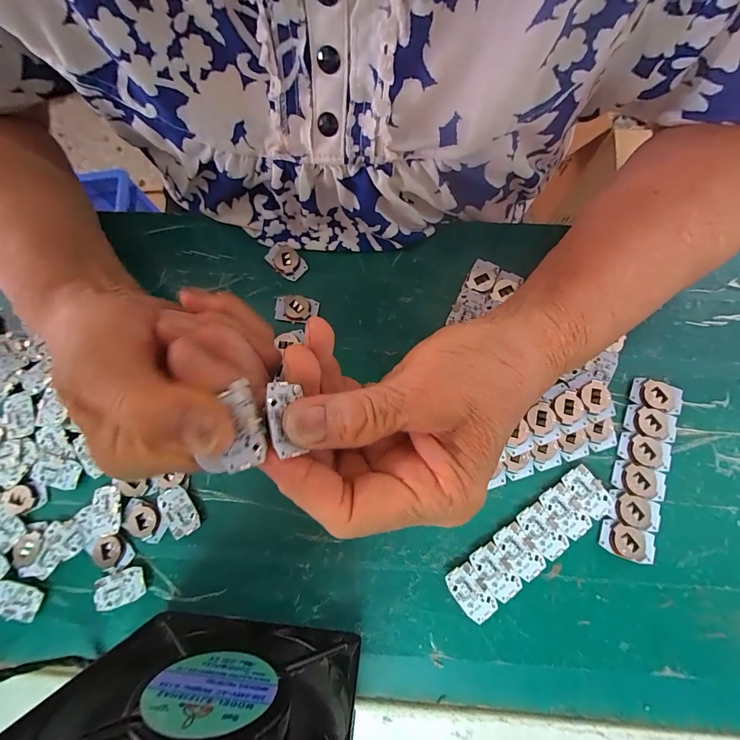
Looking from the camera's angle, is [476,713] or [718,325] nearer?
[476,713]

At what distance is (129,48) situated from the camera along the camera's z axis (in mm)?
173

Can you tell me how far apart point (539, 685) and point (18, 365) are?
377mm

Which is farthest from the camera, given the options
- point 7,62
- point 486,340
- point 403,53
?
point 7,62

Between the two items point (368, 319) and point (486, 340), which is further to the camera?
point (368, 319)

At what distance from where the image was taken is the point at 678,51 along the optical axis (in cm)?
18.0

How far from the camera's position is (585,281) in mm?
182

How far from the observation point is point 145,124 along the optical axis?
217mm

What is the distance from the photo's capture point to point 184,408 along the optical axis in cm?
13.2

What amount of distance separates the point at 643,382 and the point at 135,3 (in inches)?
13.20

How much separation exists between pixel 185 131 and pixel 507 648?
342 mm

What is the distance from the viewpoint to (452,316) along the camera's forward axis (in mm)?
248

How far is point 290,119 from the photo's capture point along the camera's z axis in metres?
0.206

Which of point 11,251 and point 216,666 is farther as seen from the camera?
point 11,251

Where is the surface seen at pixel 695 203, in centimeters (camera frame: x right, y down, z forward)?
(17.3, -8.9, 19.6)

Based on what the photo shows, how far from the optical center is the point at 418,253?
0.863 feet

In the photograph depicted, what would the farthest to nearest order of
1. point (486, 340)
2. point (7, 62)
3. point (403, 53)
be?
point (7, 62) > point (403, 53) > point (486, 340)

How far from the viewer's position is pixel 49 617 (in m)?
0.217

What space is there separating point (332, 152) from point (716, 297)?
0.269 metres

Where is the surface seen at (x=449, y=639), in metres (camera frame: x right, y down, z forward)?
(0.045, 0.153, 0.209)

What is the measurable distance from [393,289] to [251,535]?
18.5 cm

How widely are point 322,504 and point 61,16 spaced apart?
252 mm

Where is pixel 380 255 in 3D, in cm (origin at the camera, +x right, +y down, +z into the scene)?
(0.8, -8.1, 26.2)
